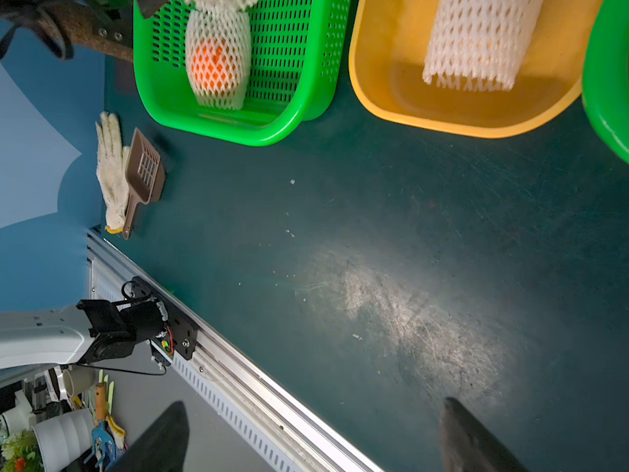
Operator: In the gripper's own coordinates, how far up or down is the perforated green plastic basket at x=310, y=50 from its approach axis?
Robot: Up by 106 millimeters.
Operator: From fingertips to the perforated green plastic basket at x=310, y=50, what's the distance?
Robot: 243 millimeters.
